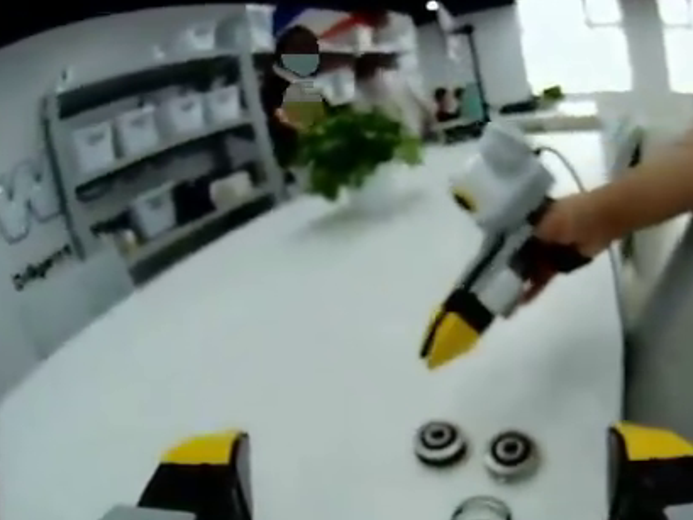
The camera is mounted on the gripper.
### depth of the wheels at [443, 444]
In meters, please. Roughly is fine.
approx. 0.25 m

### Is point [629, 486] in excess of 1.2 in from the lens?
yes

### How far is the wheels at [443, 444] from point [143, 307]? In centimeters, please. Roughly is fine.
approx. 86 cm

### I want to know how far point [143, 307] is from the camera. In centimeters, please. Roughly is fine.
approx. 84 cm

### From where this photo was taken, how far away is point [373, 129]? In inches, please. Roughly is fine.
approx. 33 in

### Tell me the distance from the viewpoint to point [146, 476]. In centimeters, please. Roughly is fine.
approx. 31 cm

